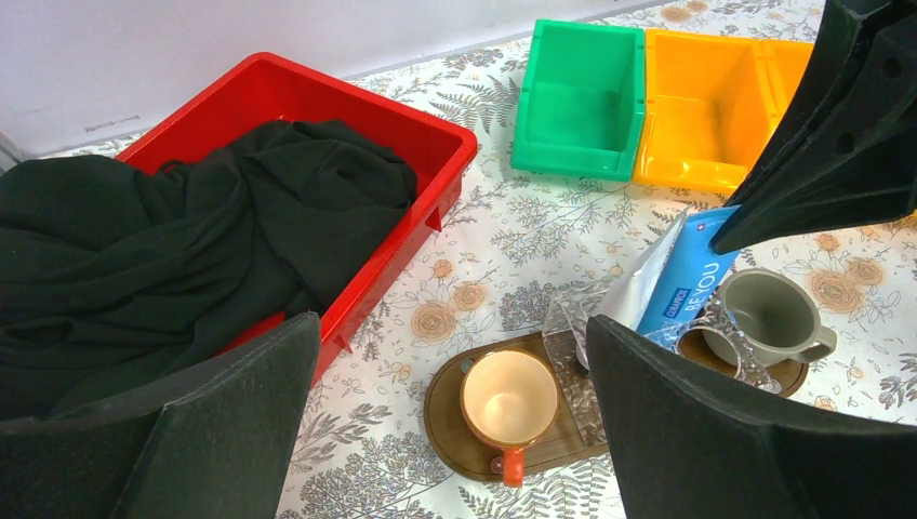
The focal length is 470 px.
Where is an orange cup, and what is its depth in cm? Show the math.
Pixel: (510, 389)
Edges: (461, 388), (546, 433)
Apparent size = √((546 - 461)² + (433 - 388)²) = 96 px
Real size ≈ 6.0 cm
Distance = focal length · real size / apparent size = 470 · 6.0 / 96 = 29.4 cm
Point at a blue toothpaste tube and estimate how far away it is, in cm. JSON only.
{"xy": [695, 269], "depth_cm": 25.5}
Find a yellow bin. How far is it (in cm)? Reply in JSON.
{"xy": [712, 110], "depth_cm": 54.4}
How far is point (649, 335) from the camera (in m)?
0.291
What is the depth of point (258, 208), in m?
0.414
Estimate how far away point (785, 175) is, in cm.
20.6
